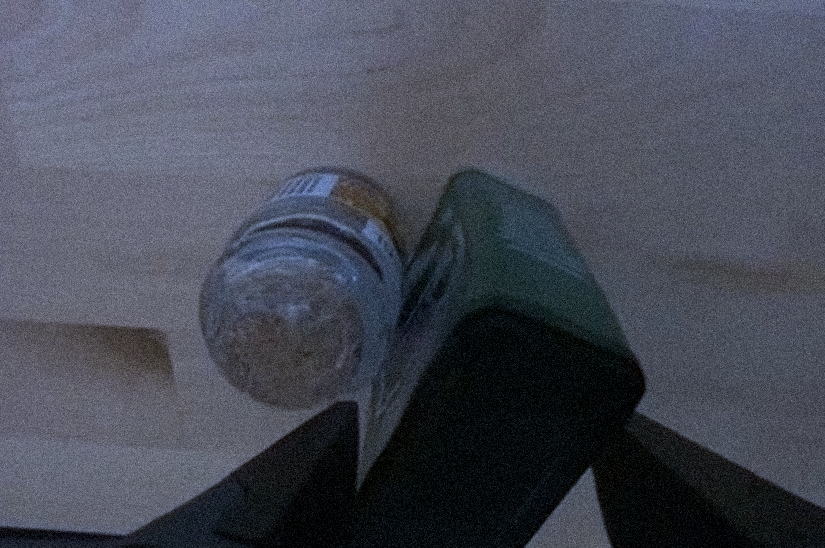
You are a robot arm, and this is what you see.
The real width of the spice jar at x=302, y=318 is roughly 1.4 in.
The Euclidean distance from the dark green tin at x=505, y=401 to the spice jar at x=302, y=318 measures 1.6 in.
